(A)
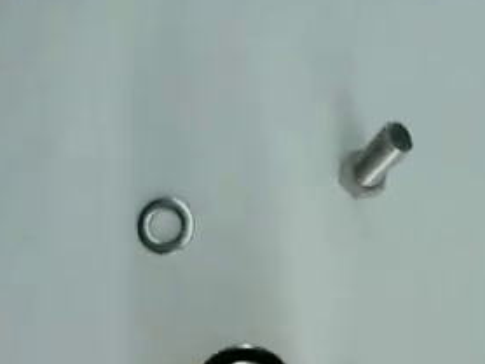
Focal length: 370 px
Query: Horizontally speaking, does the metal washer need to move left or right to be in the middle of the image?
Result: Right.
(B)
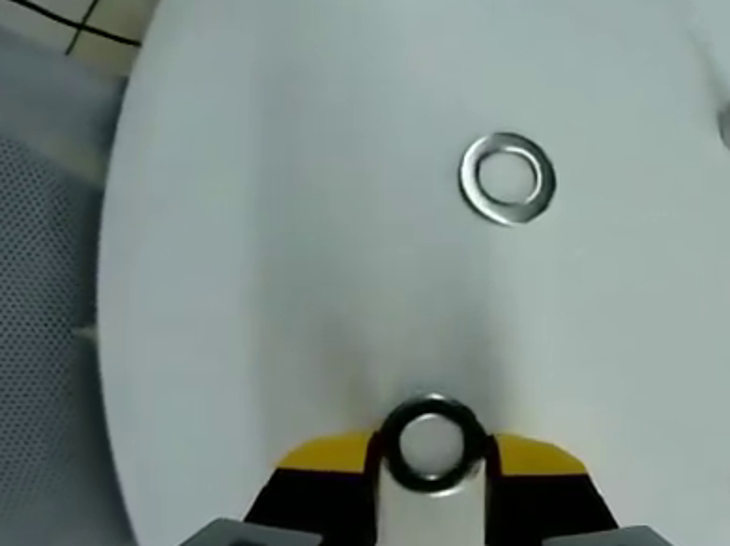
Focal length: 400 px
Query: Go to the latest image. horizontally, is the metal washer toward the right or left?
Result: Right.
